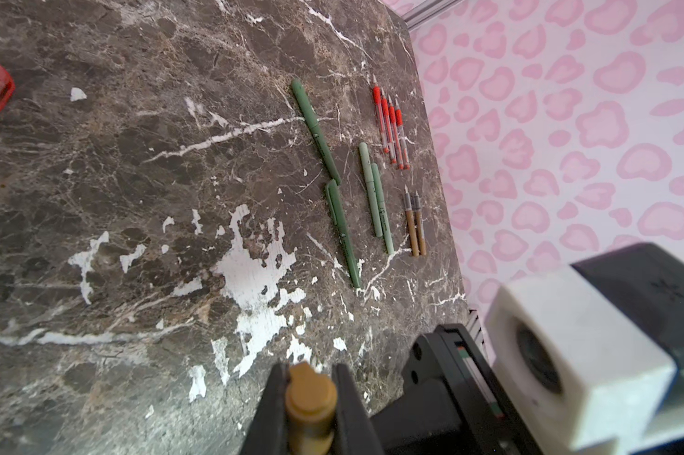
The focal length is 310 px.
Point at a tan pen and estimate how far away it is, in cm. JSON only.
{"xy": [410, 218], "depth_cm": 57.2}
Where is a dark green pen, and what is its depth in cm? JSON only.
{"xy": [302, 98], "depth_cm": 38.8}
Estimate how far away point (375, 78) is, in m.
0.580
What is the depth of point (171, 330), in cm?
23.2
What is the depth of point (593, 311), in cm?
7.6
